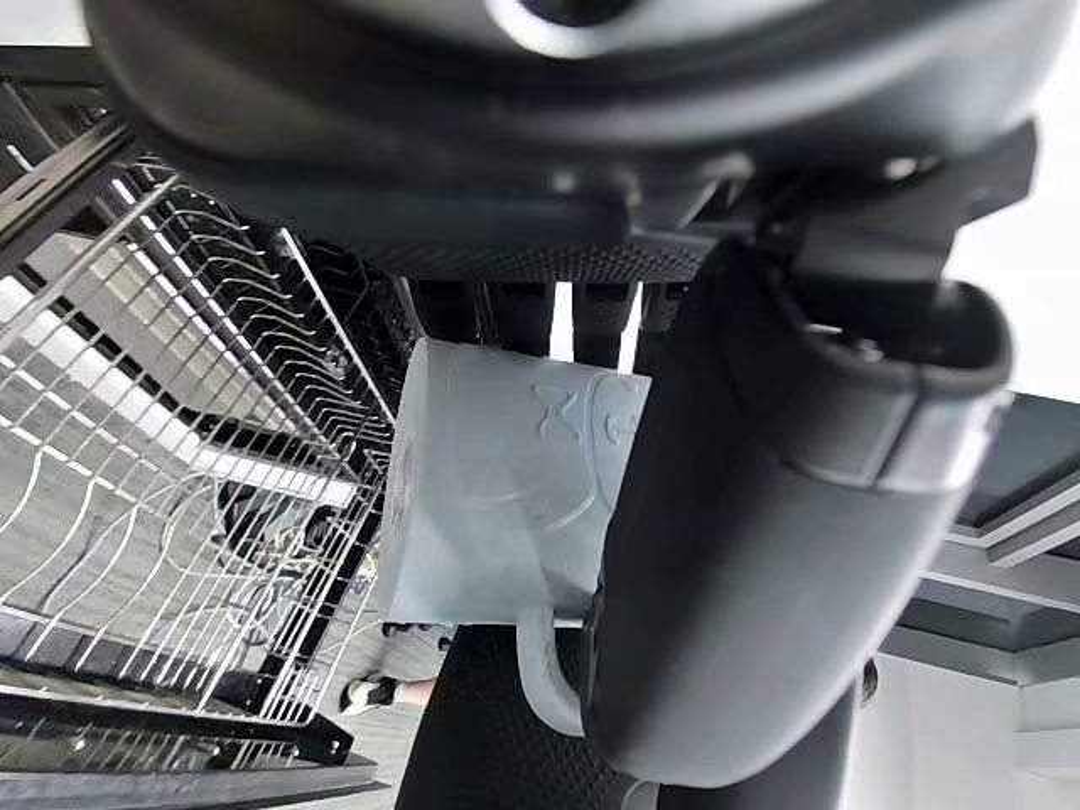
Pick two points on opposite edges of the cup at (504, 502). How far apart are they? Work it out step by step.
Actual span ≈ 6.1 cm
Opposite edges: (483, 623), (531, 357)
Apparent span = √((531 - 483)² + (623 - 357)²) = 270 px
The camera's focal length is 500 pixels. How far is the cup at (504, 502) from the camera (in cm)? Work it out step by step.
Distance = focal length × actual span / apparent span = 500 × 6.1 / 270 = 11.3 cm
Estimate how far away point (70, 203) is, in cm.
27.5
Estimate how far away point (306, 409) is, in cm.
59.7
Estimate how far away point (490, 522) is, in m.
0.11
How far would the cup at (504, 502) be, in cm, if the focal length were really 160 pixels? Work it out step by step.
Distance = focal length × actual span / apparent span = 160 × 6.1 / 270 = 3.6 cm
